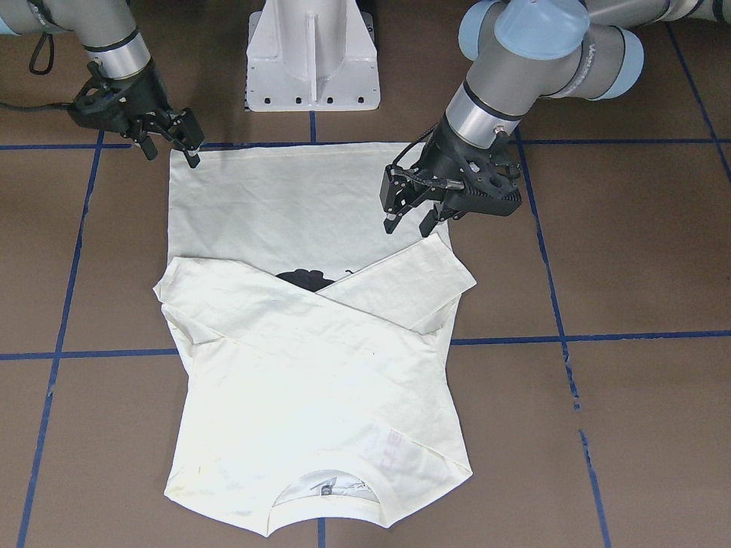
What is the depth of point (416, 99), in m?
1.06
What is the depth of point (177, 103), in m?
1.02
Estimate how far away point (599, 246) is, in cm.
93.4
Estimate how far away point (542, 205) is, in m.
0.97
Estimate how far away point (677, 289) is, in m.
0.91
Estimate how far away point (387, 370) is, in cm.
81.9
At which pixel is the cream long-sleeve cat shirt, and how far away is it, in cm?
(311, 363), 81.6 cm
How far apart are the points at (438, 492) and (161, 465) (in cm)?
39.8
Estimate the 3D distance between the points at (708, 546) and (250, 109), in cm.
103.0
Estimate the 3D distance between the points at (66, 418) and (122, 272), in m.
0.24
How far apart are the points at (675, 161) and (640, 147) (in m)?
0.07
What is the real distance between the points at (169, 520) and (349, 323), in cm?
38.0
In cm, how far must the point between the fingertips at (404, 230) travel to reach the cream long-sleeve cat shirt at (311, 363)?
25.6
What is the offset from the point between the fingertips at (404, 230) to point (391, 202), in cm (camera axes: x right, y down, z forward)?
-2.3, -2.9, -7.1
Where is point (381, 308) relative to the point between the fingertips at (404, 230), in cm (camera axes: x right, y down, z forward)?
-2.4, 11.5, 13.8
